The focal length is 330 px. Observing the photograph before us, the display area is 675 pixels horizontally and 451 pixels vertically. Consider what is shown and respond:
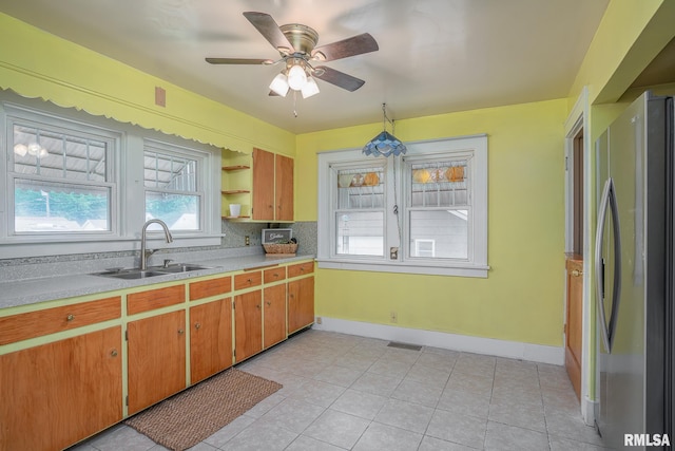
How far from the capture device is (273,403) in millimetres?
2424

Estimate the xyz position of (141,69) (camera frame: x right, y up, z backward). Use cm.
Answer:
(-145, 116, -248)

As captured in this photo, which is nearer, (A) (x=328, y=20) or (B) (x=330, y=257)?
(A) (x=328, y=20)

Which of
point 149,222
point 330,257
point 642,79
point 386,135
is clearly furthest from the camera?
point 330,257

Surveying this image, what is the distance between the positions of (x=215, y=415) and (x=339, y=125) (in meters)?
3.08

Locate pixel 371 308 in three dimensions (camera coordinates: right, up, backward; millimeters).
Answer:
(398, -967, -3871)

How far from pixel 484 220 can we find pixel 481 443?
2.00 m

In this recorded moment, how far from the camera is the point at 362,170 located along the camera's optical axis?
4035 millimetres

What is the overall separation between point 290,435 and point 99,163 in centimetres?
249

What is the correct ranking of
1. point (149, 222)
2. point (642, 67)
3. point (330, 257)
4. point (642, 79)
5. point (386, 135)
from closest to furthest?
point (642, 67)
point (642, 79)
point (149, 222)
point (386, 135)
point (330, 257)

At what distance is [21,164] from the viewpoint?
7.34ft

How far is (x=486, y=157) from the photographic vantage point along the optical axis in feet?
10.9

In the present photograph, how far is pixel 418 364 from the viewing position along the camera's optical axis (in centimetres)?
310

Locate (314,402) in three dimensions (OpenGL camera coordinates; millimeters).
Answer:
(-166, -1301, -2449)

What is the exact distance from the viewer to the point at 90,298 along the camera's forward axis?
77.3 inches

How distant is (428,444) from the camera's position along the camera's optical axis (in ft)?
6.55

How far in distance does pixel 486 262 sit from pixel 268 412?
2403 mm

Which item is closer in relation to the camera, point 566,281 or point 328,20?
point 328,20

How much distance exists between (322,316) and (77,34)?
3403mm

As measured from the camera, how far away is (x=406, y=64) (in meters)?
2.43

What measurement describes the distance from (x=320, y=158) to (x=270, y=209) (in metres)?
0.90

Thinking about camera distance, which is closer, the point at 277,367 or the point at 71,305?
the point at 71,305

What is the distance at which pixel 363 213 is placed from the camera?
4043mm
